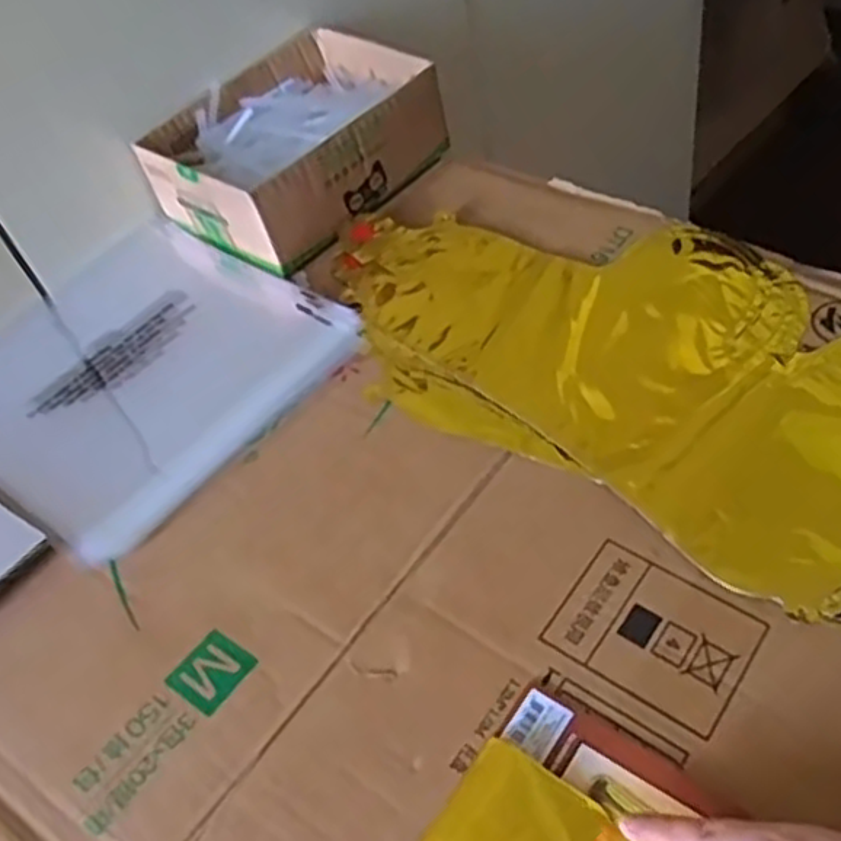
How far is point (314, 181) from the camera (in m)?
0.628
